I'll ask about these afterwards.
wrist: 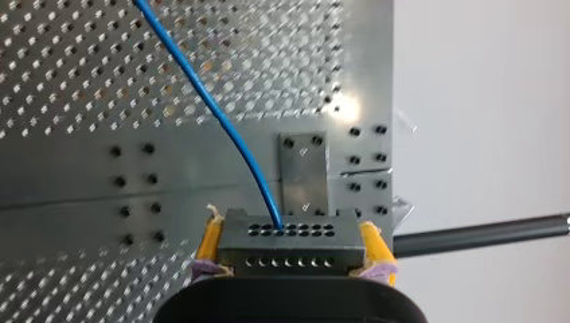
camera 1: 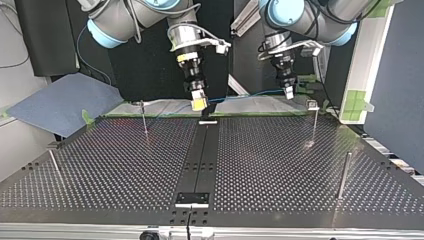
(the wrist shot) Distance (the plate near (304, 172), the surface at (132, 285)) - 22 centimetres
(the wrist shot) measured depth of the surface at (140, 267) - 43 centimetres
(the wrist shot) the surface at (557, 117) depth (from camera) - 48 centimetres
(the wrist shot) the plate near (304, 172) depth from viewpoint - 43 centimetres
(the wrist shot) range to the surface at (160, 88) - 40 centimetres
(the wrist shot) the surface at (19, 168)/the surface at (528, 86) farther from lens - the surface at (528, 86)
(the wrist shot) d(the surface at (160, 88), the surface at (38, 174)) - 14 centimetres
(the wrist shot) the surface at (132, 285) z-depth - 43 centimetres
